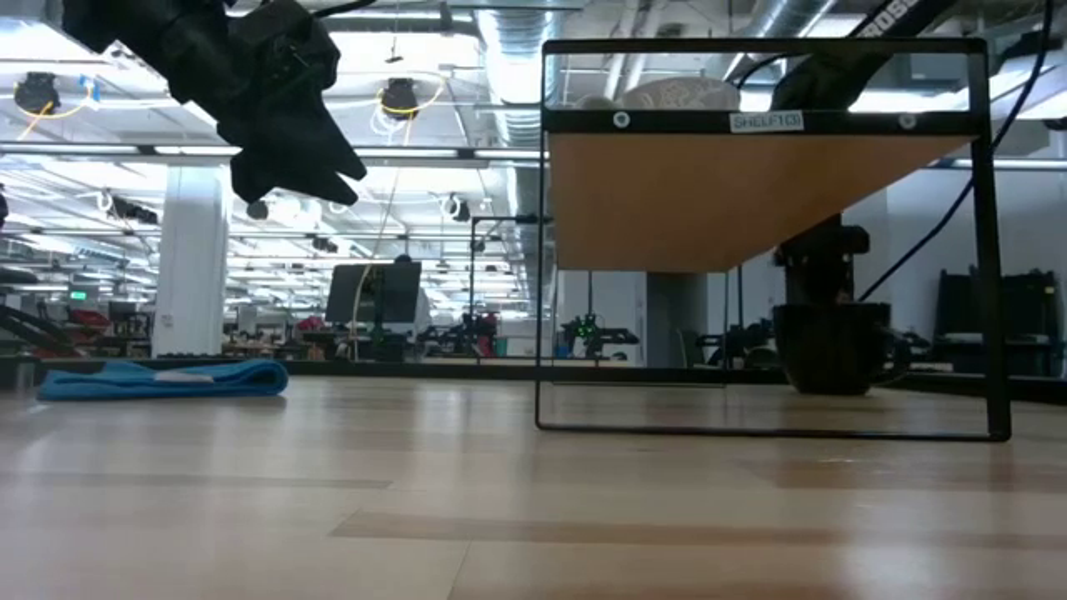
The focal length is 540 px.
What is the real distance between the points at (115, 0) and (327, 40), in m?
0.132
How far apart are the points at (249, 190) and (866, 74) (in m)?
0.609
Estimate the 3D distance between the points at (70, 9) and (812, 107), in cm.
64.1
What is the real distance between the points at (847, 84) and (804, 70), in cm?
4.5
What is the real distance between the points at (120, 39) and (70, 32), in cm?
2.8
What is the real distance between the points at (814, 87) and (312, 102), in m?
0.497
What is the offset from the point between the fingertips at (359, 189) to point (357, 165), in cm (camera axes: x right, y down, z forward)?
0.5, -1.3, -2.0
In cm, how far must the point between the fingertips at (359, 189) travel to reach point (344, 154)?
3.2
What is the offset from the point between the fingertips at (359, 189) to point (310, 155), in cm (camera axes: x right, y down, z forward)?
-2.3, -1.6, -3.4
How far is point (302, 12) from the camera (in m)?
0.334
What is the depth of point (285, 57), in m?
0.365
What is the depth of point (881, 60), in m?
0.557
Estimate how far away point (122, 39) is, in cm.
37.4
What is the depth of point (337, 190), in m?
0.425
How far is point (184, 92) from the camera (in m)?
0.384
